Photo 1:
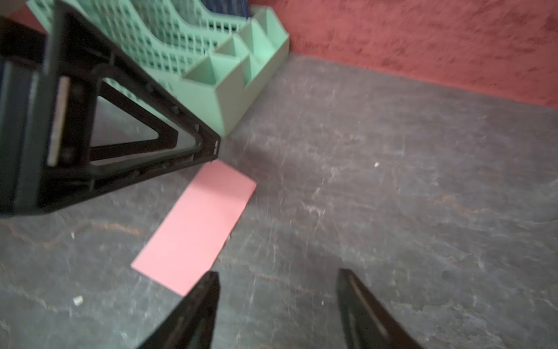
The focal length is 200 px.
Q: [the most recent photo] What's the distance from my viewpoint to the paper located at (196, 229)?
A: The camera is 24.7 centimeters from the paper located at (196, 229).
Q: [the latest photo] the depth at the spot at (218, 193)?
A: Maybe 27.8 centimeters.
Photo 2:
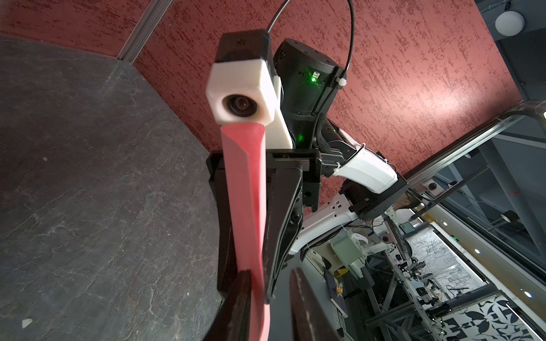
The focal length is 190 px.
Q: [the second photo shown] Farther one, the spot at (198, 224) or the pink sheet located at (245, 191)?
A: The spot at (198, 224) is more distant.
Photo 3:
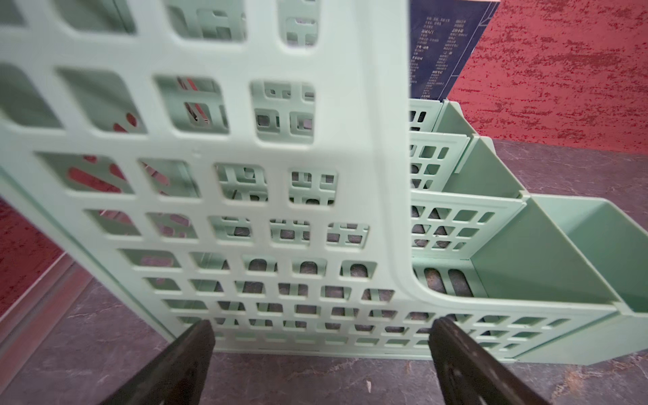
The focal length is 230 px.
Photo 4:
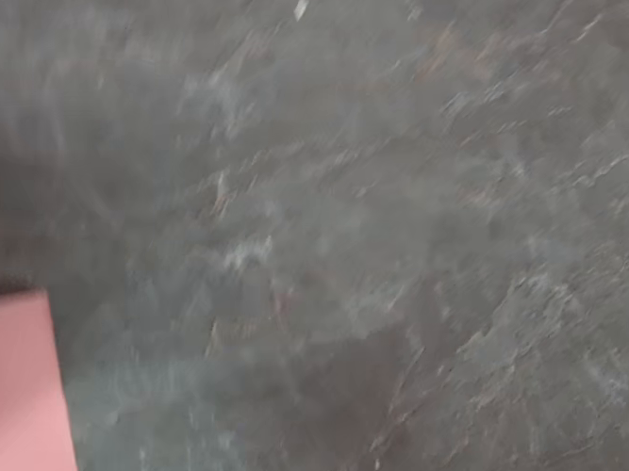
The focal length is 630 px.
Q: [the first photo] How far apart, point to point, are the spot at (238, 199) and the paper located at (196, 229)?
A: Best guess: 6.3 centimeters.
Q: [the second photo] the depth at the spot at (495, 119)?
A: I'd say 63.7 centimeters.
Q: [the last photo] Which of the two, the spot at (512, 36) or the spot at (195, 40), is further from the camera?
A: The spot at (512, 36), by depth.
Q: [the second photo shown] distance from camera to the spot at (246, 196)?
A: Roughly 9.4 centimeters from the viewpoint.
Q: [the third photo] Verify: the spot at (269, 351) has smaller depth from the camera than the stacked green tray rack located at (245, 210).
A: No.
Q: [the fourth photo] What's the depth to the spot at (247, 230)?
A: 26.7 centimeters, roughly.
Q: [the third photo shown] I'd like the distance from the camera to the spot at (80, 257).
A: It's about 9.0 centimeters away.
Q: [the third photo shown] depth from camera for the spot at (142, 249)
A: 8.9 centimeters from the camera.
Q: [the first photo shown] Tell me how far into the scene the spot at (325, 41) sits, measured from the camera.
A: The depth is 50.0 centimeters.
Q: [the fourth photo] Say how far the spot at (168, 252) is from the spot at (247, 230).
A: Somewhere around 3.8 centimeters.
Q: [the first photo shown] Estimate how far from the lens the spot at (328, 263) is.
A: The camera is 22.3 centimeters from the spot at (328, 263).
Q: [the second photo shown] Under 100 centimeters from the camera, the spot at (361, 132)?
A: Yes.
